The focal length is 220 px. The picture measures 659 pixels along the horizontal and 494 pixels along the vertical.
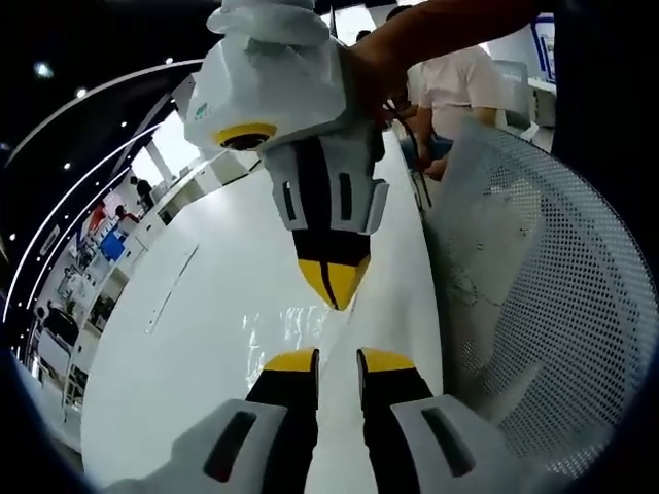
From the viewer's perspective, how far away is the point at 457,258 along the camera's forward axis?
0.746ft

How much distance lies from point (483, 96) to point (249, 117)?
0.875 meters

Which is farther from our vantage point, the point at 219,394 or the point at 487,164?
the point at 219,394

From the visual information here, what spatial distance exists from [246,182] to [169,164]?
5.126 m

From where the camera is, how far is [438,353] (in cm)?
17.8

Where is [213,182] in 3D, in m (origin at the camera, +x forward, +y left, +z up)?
(2.953, 1.948, 1.055)

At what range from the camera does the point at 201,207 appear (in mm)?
912

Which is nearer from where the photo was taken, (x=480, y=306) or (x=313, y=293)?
(x=480, y=306)

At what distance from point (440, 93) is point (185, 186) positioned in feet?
10.542

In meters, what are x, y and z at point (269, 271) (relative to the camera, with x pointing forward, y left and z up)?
(0.358, 0.114, -0.037)

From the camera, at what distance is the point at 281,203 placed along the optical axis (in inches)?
6.05

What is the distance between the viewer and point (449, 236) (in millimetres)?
247

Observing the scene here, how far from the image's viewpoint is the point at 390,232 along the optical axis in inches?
12.73

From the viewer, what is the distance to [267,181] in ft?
2.413

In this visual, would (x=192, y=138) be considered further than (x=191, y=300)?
No

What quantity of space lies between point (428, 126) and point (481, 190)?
3.059ft

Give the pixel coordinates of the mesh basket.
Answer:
(557, 298)

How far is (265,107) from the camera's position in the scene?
6.1 centimetres
